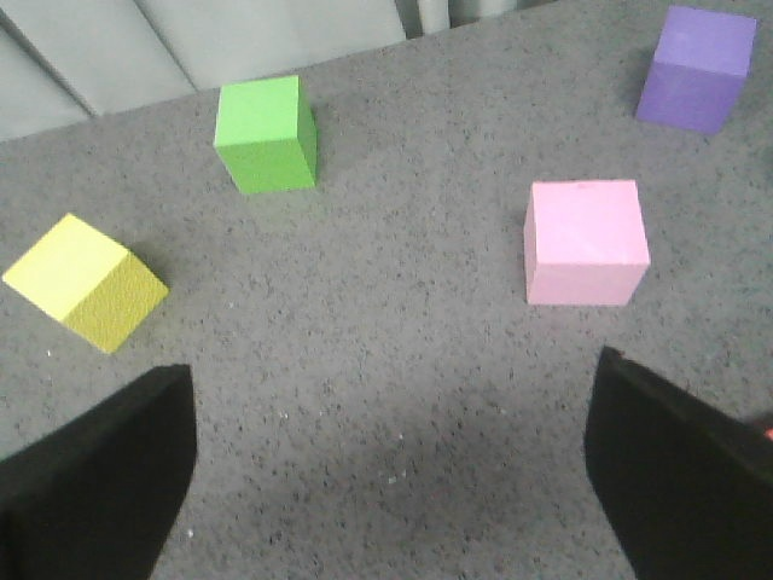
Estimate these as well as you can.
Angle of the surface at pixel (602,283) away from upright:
1°
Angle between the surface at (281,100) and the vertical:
89°
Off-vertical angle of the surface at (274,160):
2°
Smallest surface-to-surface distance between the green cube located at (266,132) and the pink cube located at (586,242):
16.4 cm
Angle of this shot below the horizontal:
62°
